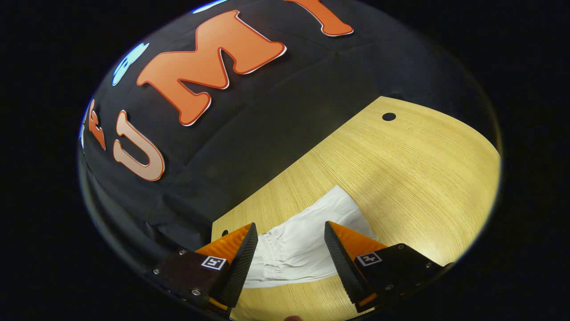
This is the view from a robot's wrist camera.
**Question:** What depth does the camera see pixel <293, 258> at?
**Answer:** 27.2 centimeters

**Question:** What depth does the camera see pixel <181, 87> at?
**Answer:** 24.1 centimeters

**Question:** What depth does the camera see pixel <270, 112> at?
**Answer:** 37.7 centimeters

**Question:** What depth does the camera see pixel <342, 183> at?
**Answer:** 36.7 centimeters

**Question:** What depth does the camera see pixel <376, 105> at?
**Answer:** 45.5 centimeters

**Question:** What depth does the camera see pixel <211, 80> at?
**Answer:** 26.2 centimeters

